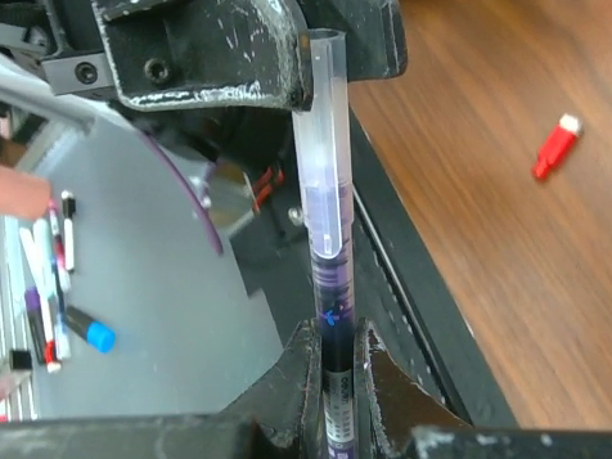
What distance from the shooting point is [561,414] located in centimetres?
28.0

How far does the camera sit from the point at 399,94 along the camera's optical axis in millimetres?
408

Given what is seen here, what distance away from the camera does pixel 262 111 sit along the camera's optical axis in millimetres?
417

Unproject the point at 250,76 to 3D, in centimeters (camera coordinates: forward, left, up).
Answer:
(10.3, 1.1, 3.0)

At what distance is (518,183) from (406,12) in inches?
7.17

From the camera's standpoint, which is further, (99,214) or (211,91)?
(99,214)

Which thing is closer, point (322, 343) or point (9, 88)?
point (322, 343)

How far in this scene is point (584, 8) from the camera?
0.328 m

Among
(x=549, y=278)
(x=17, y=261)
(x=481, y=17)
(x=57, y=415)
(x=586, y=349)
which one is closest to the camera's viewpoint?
(x=586, y=349)

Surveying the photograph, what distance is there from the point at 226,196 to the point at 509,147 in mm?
272

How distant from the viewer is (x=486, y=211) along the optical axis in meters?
0.339

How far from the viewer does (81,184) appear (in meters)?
0.694

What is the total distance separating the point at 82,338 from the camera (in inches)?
23.50

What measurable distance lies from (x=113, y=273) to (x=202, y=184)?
167 mm

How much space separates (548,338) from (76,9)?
287 millimetres

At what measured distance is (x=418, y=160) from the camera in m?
0.383

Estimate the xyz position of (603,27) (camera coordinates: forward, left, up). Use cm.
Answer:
(31.7, -19.0, 12.9)

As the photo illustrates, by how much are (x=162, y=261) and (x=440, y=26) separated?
0.354 meters

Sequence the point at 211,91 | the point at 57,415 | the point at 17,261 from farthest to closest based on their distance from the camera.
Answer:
the point at 17,261
the point at 57,415
the point at 211,91

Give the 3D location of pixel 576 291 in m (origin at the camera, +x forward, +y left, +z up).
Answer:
(0.291, -0.163, -0.037)

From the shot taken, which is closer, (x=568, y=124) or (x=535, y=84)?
(x=568, y=124)

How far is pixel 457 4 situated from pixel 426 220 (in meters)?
0.170

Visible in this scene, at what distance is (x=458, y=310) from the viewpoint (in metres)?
0.336
